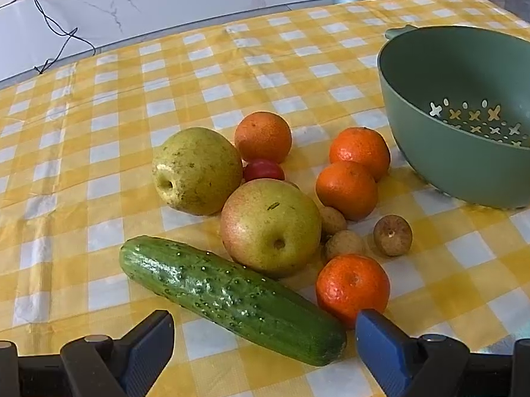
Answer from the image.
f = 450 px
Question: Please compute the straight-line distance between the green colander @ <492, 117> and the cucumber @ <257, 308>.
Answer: 31.8 centimetres

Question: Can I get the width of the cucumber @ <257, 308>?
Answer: 3.6 centimetres

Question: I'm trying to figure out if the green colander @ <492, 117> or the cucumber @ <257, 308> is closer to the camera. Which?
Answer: the cucumber

